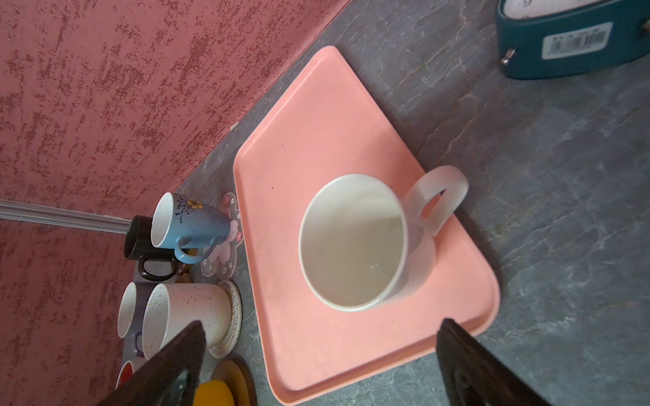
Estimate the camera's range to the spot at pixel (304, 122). Approximately 37.0 centimetres.
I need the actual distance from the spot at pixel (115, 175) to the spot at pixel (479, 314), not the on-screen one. Approximately 80.0 centimetres.
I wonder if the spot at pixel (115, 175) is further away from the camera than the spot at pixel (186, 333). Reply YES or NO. YES.
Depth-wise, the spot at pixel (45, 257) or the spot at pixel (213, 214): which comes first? The spot at pixel (213, 214).
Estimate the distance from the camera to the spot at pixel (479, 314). Approximately 19.1 centimetres.
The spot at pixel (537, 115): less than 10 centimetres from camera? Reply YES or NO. NO.
